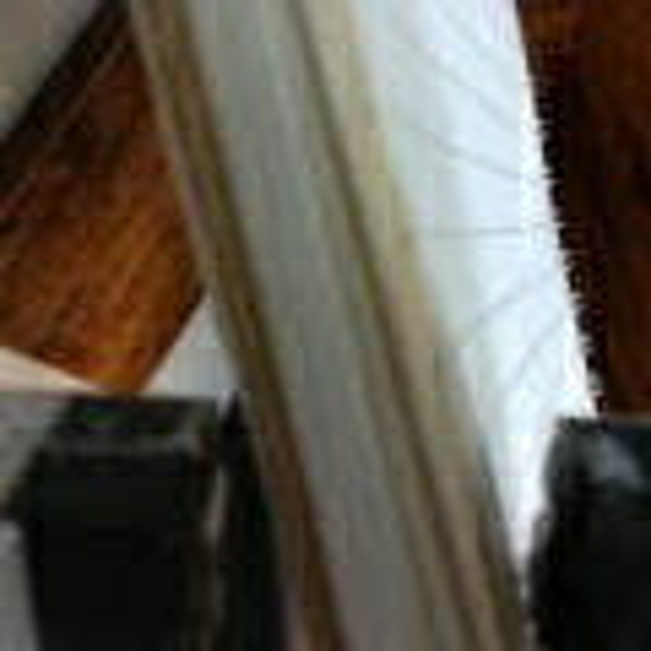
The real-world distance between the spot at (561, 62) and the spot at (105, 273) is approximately 17.6 cm.
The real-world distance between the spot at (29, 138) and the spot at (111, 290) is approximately 7.6 cm.
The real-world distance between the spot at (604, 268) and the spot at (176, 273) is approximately 16.7 cm.
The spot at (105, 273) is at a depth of 28.6 cm.
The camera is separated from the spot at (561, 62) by 29.4 cm.
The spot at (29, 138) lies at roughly 22.8 cm from the camera.
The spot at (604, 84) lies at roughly 26.5 cm from the camera.
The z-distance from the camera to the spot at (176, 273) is 33.2 cm.
